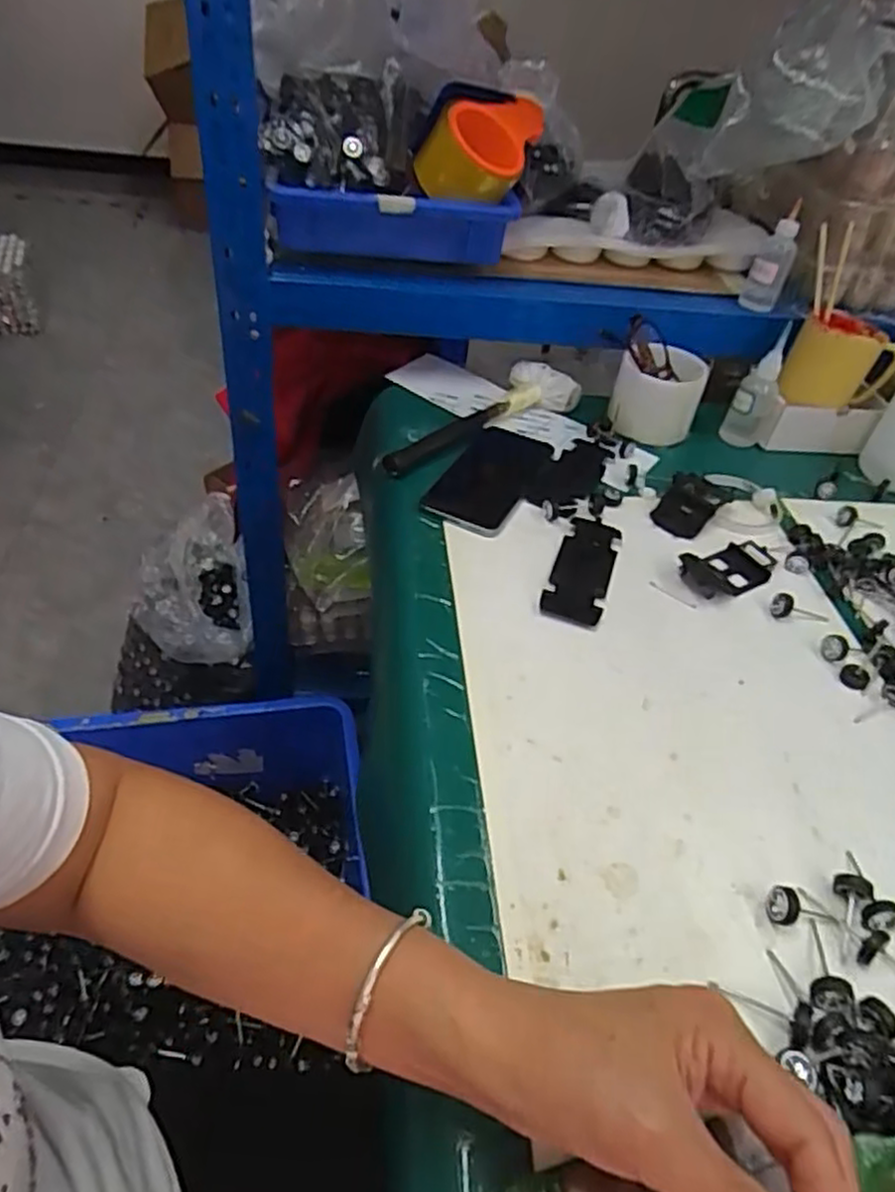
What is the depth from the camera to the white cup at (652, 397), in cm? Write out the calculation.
Edges: (671, 346), (642, 445)
True size across the view ≈ 10.8 cm
Size in the image = sqrt((671 - 642)^2 + (445 - 346)^2) = 103 px
Focal length ≈ 720 px
Distance = focal length * true size / size in the image = 720 * 10.8 / 103 = 75.5 cm
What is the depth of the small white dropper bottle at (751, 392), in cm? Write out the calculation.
Edges: (792, 322), (725, 443)
True size across the view ≈ 14.7 cm
Size in the image = sqrt((792 - 725)^2 + (443 - 322)^2) = 138 px
Distance = focal length * true size / size in the image = 720 * 14.7 / 138 = 76.7 cm
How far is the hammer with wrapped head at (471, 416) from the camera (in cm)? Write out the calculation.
Edges: (381, 461), (581, 427)
True size across the view ≈ 20.3 cm
Size in the image = sqrt((581 - 381)^2 + (461 - 427)^2) = 203 px
Distance = focal length * true size / size in the image = 720 * 20.3 / 203 = 72.0 cm
